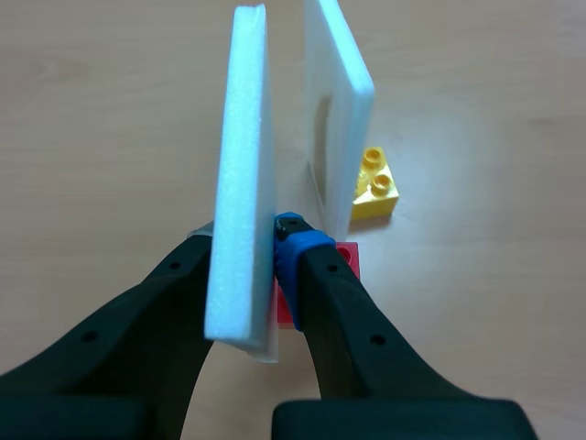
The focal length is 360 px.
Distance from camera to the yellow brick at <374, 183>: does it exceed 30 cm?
nope
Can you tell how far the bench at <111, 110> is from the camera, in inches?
9.9 in
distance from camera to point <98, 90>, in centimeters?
25.9 cm
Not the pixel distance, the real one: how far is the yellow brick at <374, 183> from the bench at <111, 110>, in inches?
7.6 in
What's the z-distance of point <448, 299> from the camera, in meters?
0.188 m
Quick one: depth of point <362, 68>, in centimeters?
9.4 cm
